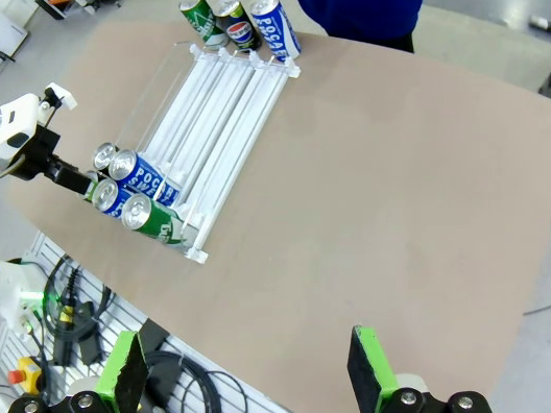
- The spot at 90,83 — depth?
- 34.3 in from the camera.
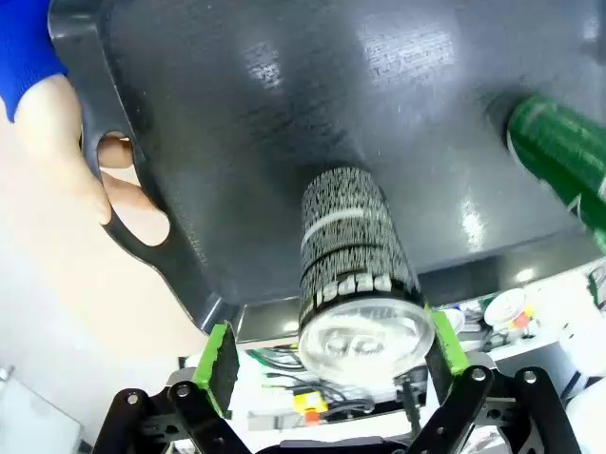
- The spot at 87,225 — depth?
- 16.7 in from the camera.
